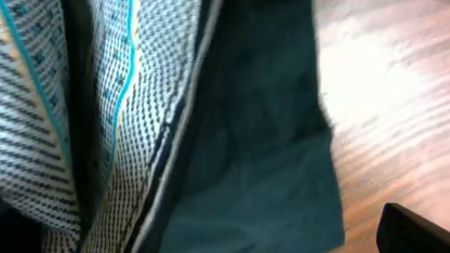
- Tool tip moves 20 cm along its heading. Still short of the black fabric at pixel (266, 150) afterwards? (yes/no)
= no
- If I wanted my jaws lined up with the black fabric at pixel (266, 150), how far would I slide sideways in cm?
= 3.3 right
